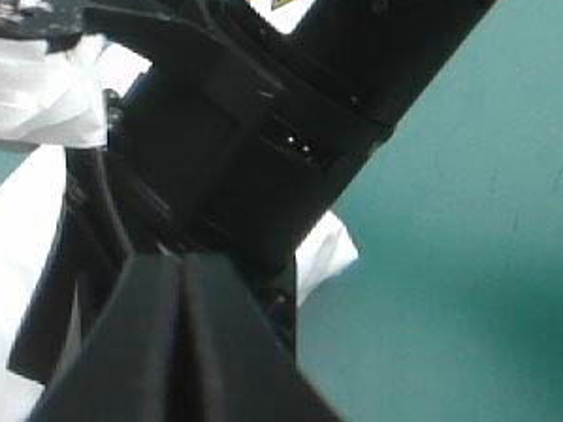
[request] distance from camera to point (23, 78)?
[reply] 21 centimetres
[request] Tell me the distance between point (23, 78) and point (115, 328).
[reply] 13 centimetres
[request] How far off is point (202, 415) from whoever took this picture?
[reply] 9 centimetres
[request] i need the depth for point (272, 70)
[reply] 24 centimetres
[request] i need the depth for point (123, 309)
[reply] 10 centimetres
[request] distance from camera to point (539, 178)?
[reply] 46 centimetres
